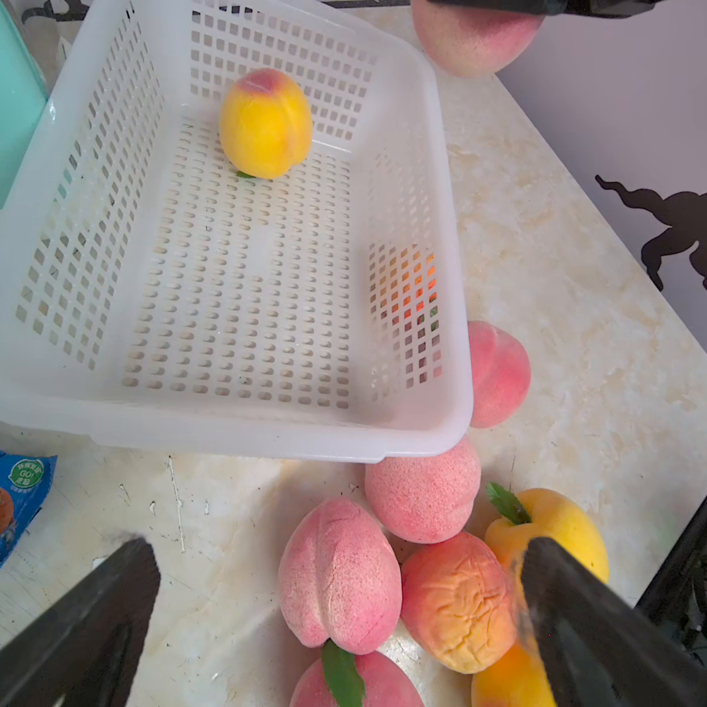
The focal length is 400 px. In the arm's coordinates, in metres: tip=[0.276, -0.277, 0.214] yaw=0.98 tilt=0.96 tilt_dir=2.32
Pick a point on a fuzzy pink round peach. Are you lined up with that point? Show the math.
Fuzzy pink round peach: at (340, 572)
Where the gripper would land if lowered vertically: (245, 551)
Offset right in the image ≈ 0.046 m
Offset up in the image ≈ -0.009 m
Image right, in the arm's axes = (cos(yaw), sin(yaw)) = (cos(0.98), sin(0.98)) = (0.557, 0.830)
Image up, in the arm's axes = (-sin(yaw), cos(yaw)) = (-0.830, 0.557)
Move = offset right × image right + offset up × image up = 0.046 × (0.557, 0.830) + (-0.009) × (-0.830, 0.557) = (0.033, 0.033) m
Goal = tip + move = (0.276, -0.277) + (0.033, 0.033) = (0.309, -0.244) m
Distance to move = √(0.033² + 0.033²) = 0.047 m
Lined up (within 0.02 m)? 0.047 ≥ 0.02, so no
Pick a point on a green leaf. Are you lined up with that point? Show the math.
Green leaf: at (340, 671)
Where the gripper would land if lowered vertically: (245, 551)
Offset right in the image ≈ 0.047 m
Offset up in the image ≈ -0.053 m
Image right, in the arm's axes = (cos(yaw), sin(yaw)) = (cos(0.98), sin(0.98)) = (0.557, 0.830)
Image up, in the arm's axes = (-sin(yaw), cos(yaw)) = (-0.830, 0.557)
Move = offset right × image right + offset up × image up = 0.047 × (0.557, 0.830) + (-0.053) × (-0.830, 0.557) = (0.070, 0.009) m
Goal = tip + move = (0.276, -0.277) + (0.070, 0.009) = (0.346, -0.268) m
Distance to move = √(0.070² + 0.009²) = 0.071 m
Lined up (within 0.02 m)? 0.071 ≥ 0.02, so no
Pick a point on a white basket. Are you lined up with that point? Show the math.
White basket: at (195, 307)
Where the gripper would land if lowered vertically: (245, 551)
Offset right in the image ≈ -0.054 m
Offset up in the image ≈ 0.160 m
Image right, in the arm's axes = (cos(yaw), sin(yaw)) = (cos(0.98), sin(0.98)) = (0.557, 0.830)
Image up, in the arm's axes = (-sin(yaw), cos(yaw)) = (-0.830, 0.557)
Move = offset right × image right + offset up × image up = -0.054 × (0.557, 0.830) + 0.160 × (-0.830, 0.557) = (-0.163, 0.044) m
Goal = tip + move = (0.276, -0.277) + (-0.163, 0.044) = (0.113, -0.233) m
Distance to move = √((-0.163)² + 0.044²) = 0.169 m
Lined up (within 0.02 m)? 0.169 ≥ 0.02, so no
